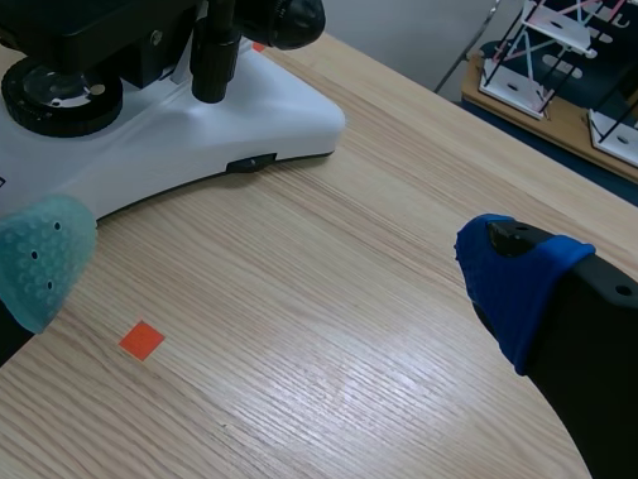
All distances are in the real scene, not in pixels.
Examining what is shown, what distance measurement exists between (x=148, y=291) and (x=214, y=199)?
0.295 feet

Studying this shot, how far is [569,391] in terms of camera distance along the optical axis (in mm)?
89

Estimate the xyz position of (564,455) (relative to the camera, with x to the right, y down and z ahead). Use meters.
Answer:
(0.166, 0.146, 0.340)

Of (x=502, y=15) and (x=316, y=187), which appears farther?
(x=502, y=15)

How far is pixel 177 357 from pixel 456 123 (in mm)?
369

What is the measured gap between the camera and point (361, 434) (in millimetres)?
308

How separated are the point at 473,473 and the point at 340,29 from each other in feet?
4.260

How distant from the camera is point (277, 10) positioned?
0.892ft

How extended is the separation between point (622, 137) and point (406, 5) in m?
0.643

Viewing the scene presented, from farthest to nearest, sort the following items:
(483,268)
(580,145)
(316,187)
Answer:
(580,145)
(316,187)
(483,268)

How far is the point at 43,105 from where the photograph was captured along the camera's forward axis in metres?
0.269

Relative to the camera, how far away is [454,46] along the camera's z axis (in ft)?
4.752

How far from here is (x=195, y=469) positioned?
0.271 metres

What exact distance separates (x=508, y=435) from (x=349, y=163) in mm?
244

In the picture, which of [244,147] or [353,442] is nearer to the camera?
[353,442]

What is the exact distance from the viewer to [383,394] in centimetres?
32.6

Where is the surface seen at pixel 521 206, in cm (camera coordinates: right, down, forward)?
(19.1, -3.1, 46.9)

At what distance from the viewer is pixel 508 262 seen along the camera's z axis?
10.2 centimetres

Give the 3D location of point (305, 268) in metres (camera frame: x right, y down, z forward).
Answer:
(-0.010, 0.021, 0.363)

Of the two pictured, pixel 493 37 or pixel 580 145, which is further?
pixel 493 37

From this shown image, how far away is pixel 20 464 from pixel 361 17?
134.7 cm

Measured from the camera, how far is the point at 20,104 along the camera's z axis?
266 mm

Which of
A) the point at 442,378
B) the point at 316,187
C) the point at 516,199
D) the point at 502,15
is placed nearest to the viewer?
the point at 442,378
